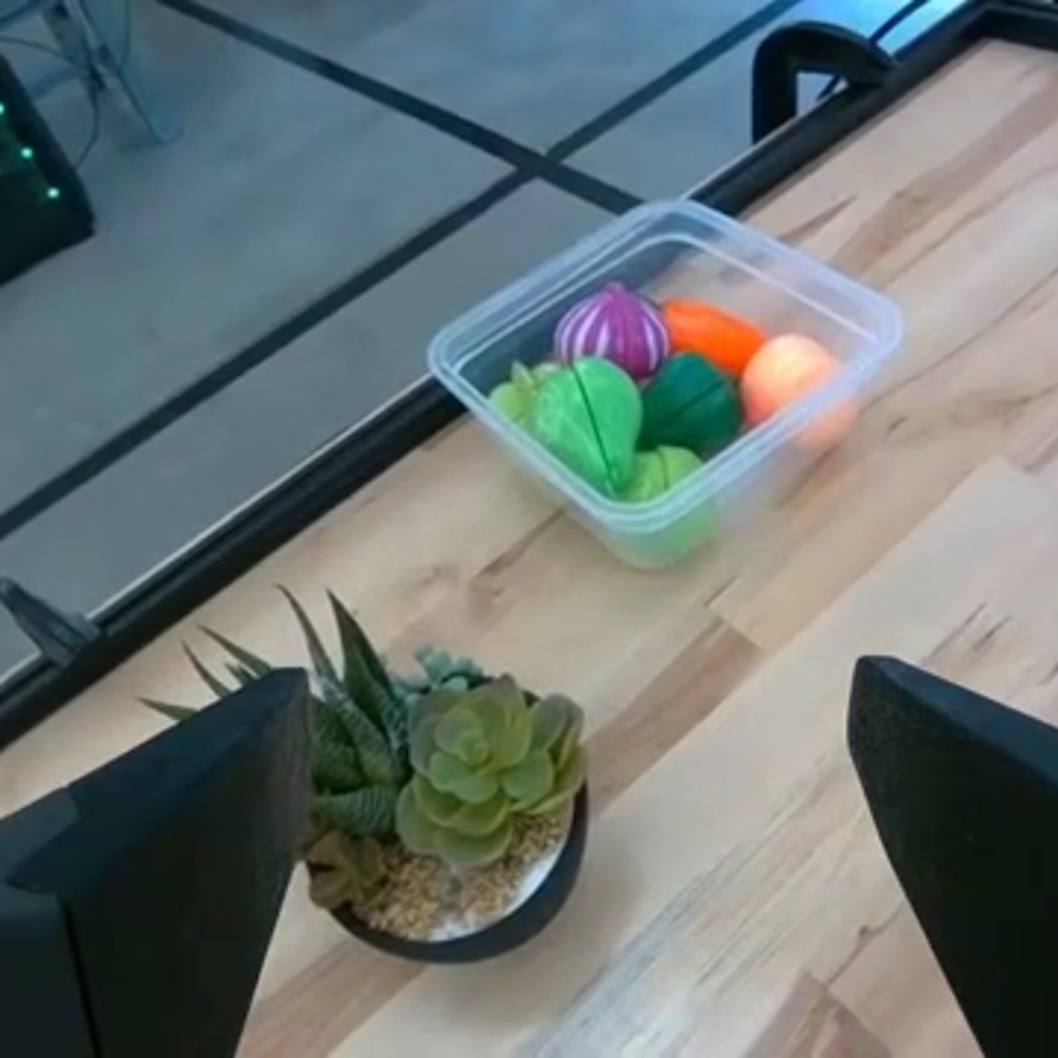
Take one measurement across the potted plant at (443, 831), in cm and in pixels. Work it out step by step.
True span ≈ 11.1 cm
Edges: (433, 648), (451, 962)
Apparent span = √((451 − 433)² + (962 − 648)²) = 315 px
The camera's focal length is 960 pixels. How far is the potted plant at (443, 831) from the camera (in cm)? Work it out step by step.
Depth = focal length × true span ÷ apparent span = 960 × 11.1 ÷ 315 = 33.8 cm
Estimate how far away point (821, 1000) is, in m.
0.319
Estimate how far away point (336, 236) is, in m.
2.329
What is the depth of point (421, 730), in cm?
32.7
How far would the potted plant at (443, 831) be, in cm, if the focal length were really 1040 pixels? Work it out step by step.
Depth = focal length × true span ÷ apparent span = 1040 × 11.1 ÷ 315 = 36.6 cm
